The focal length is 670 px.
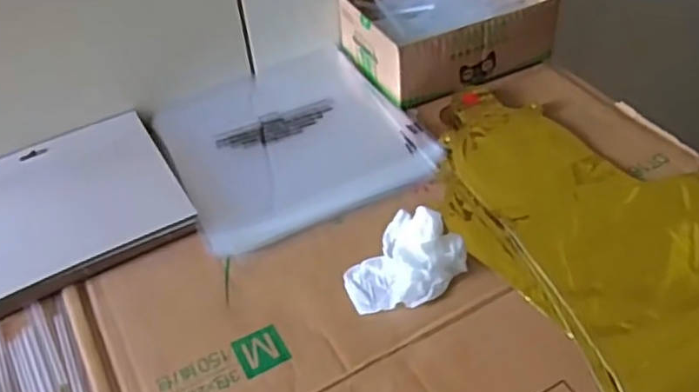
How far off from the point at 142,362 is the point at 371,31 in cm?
36.2

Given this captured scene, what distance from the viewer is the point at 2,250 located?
53.9cm

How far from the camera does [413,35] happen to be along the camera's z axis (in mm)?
632

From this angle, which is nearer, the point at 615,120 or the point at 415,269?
the point at 415,269

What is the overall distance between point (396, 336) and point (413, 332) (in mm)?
12

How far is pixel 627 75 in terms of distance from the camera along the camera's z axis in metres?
1.428

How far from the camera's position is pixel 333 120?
2.333 feet

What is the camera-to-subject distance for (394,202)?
0.564m

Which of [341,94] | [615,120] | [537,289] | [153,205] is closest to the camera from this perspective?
[537,289]

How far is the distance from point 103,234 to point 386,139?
0.290 meters

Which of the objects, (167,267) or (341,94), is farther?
(341,94)

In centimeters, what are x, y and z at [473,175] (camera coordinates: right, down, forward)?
(10.8, -1.8, 58.6)

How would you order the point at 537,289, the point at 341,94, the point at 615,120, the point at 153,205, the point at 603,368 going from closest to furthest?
the point at 603,368 < the point at 537,289 < the point at 153,205 < the point at 615,120 < the point at 341,94

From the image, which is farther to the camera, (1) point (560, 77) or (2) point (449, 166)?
(1) point (560, 77)

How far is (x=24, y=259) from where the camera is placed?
0.535 m

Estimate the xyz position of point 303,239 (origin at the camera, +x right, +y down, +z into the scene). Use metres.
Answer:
(-0.037, 0.035, 0.542)

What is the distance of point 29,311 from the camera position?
0.506 m

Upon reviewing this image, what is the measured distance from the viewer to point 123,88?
0.717 meters

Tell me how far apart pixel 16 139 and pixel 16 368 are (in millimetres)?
280

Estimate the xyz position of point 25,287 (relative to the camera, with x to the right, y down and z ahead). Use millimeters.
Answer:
(-252, 71, 520)

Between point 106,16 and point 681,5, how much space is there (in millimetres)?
1098

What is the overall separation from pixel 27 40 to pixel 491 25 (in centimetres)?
45.5

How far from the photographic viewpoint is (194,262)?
0.526 metres
